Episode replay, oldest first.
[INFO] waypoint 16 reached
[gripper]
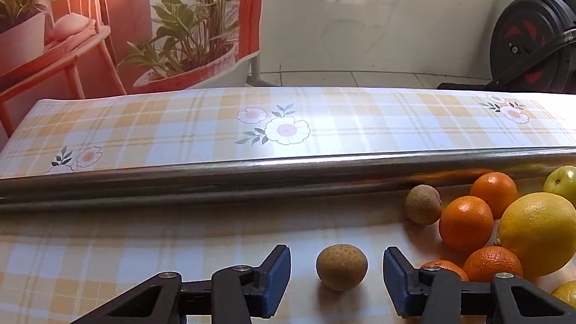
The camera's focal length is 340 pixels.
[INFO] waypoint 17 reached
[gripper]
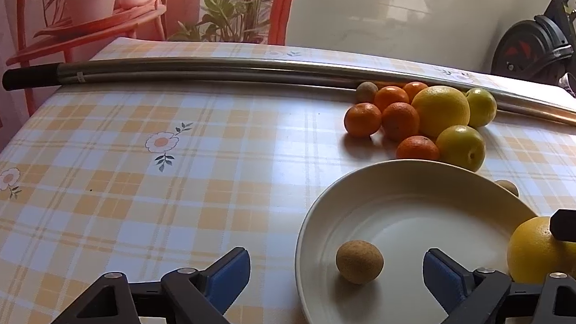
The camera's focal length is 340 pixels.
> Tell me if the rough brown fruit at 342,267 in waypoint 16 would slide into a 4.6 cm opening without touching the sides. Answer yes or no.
Yes.
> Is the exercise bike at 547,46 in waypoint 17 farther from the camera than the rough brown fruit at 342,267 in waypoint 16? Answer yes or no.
Yes.
